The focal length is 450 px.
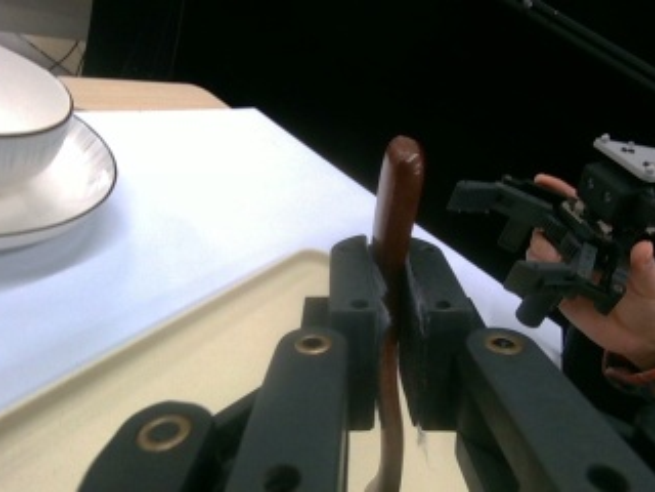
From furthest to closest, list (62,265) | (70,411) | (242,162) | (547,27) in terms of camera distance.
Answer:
(547,27)
(242,162)
(62,265)
(70,411)

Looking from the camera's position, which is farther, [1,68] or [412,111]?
[412,111]

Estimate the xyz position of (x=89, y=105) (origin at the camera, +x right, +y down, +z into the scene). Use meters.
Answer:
(-0.244, -0.143, 0.459)

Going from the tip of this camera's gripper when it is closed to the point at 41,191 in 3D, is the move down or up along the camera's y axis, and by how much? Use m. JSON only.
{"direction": "up", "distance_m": 0.043}

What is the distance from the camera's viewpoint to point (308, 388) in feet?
0.20

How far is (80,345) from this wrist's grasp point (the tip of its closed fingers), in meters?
0.18

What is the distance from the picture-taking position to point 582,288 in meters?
0.28

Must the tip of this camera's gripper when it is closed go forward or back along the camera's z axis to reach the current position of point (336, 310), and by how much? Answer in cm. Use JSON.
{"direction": "back", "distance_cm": 3.6}

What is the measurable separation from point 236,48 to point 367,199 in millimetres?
1035

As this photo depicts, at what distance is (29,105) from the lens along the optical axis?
10.71 inches

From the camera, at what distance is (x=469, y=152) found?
3.811 feet

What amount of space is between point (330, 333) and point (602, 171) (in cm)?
32.9

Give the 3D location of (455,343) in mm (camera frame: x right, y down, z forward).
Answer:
(22, 17, 76)

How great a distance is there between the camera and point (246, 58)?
136.3 cm

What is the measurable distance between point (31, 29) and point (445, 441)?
181.2 cm

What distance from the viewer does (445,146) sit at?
3.882 feet

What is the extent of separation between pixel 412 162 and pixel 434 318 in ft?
0.10

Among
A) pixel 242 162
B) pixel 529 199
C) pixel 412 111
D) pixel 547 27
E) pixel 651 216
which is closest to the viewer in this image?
pixel 651 216

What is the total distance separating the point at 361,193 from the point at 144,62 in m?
1.14

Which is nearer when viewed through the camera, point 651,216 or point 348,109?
point 651,216

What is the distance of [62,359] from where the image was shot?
0.715 feet

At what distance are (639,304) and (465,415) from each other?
1.110ft

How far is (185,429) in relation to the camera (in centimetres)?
5.7

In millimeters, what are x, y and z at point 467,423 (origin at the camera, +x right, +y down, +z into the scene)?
(24, 30, 74)

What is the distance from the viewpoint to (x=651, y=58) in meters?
0.95

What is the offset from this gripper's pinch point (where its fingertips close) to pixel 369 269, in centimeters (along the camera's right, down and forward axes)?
(-0.4, -0.3, -2.2)

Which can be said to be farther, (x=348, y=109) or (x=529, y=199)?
(x=348, y=109)
